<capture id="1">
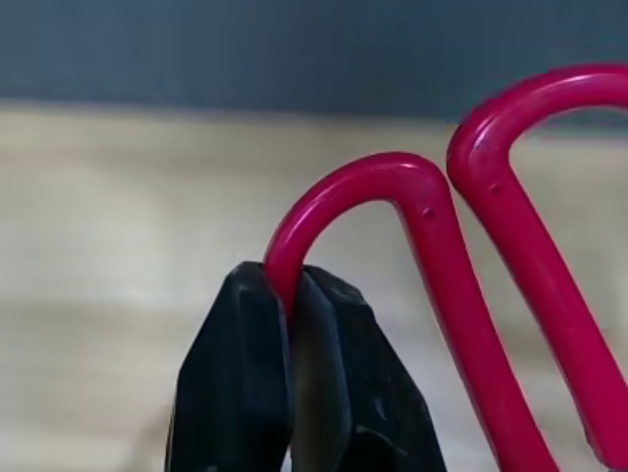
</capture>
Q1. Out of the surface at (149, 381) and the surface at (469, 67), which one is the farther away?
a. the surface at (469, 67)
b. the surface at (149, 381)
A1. a.

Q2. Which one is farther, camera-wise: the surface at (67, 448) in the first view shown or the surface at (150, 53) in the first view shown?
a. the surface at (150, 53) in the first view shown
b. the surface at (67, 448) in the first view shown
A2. a.

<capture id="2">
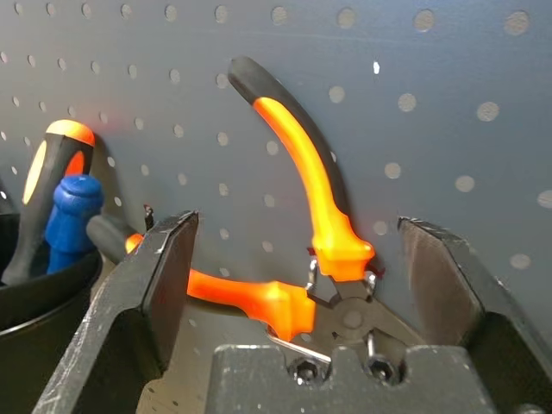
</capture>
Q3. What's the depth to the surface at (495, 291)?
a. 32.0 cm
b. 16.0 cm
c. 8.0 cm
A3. c.

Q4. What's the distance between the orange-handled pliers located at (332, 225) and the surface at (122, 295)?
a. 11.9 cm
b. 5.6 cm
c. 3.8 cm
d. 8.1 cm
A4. d.

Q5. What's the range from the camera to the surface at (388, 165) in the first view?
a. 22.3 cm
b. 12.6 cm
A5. b.

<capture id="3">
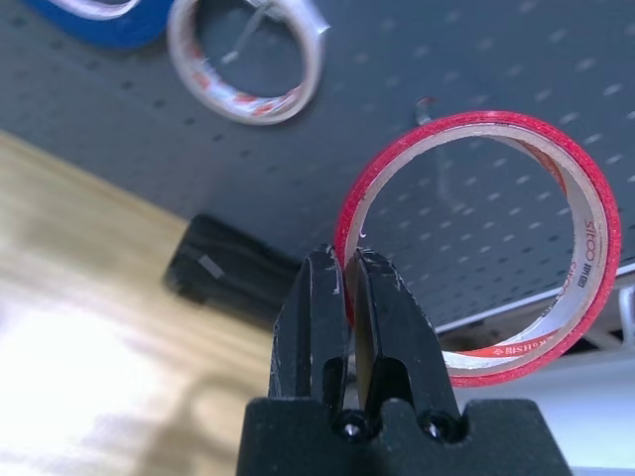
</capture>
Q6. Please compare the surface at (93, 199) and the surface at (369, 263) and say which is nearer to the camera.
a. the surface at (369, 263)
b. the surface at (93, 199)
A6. a.

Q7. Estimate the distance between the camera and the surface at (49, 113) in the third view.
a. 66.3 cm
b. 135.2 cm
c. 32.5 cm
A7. c.

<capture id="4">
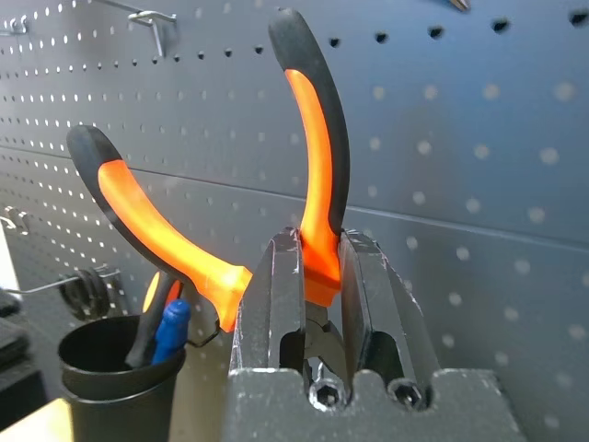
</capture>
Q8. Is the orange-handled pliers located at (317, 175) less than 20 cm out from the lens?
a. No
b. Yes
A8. b.

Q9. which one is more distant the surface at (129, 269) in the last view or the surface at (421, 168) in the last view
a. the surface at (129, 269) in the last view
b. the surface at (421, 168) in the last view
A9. a.

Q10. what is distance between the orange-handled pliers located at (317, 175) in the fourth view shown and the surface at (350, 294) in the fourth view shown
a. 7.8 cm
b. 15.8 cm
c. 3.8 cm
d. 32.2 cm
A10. c.

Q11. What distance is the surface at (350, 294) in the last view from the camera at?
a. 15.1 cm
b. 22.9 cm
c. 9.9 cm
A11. c.

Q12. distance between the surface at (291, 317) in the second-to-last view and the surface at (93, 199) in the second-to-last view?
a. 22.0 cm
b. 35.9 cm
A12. b.

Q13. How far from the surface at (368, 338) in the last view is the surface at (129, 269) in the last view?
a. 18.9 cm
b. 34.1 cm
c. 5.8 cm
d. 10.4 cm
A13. b.

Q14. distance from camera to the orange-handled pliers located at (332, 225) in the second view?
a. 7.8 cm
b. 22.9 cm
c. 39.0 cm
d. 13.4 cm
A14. d.

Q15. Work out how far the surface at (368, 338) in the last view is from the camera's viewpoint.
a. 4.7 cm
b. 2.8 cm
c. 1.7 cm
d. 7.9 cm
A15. d.

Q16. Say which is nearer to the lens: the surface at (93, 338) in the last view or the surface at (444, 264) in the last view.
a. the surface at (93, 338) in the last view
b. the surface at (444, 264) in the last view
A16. b.

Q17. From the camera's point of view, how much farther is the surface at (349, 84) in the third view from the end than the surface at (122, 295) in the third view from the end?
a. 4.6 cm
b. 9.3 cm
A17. a.

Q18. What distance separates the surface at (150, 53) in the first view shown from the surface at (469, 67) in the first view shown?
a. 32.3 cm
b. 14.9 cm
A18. b.

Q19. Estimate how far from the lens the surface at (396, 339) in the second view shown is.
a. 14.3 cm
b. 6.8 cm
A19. a.

